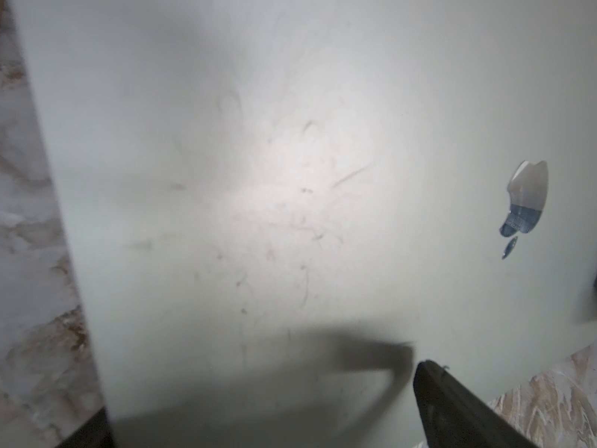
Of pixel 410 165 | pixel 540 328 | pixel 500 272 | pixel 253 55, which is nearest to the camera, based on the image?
pixel 253 55

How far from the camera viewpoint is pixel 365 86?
0.224ft

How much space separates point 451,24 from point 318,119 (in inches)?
2.09

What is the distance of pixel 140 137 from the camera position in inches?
2.02

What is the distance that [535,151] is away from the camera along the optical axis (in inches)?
4.43

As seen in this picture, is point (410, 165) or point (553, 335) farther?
point (553, 335)

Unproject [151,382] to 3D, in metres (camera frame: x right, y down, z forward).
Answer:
(-0.039, 0.039, 0.065)

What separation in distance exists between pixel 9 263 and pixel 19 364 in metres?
0.05

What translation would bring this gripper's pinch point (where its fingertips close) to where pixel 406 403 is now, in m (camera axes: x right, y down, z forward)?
(0.048, 0.020, 0.015)

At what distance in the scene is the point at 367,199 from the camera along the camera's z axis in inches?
3.02

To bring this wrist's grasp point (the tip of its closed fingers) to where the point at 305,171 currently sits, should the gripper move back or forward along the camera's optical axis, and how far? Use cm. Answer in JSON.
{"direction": "back", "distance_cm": 2.8}

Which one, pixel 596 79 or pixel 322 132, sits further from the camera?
pixel 596 79

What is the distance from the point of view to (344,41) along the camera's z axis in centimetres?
6.3

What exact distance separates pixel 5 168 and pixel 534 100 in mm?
258

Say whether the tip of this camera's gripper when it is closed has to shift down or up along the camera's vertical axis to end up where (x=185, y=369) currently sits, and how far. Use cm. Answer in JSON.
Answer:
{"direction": "up", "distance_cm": 1.7}

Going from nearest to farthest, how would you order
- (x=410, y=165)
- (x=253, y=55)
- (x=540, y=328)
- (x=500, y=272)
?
(x=253, y=55)
(x=410, y=165)
(x=500, y=272)
(x=540, y=328)

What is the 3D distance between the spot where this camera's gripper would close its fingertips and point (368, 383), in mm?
28

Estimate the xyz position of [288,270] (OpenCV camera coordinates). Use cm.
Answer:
(-0.3, 1.3, 7.1)

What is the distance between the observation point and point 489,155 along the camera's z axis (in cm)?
9.9

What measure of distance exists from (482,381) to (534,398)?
6.69 inches

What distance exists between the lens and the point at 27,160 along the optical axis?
0.14 metres

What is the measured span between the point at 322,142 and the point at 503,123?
0.08m

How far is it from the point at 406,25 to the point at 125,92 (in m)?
0.07

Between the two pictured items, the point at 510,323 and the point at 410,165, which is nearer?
the point at 410,165

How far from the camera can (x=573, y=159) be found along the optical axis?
0.420 ft

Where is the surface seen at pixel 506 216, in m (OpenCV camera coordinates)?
(0.093, -0.003, 0.113)

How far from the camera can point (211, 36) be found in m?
0.05
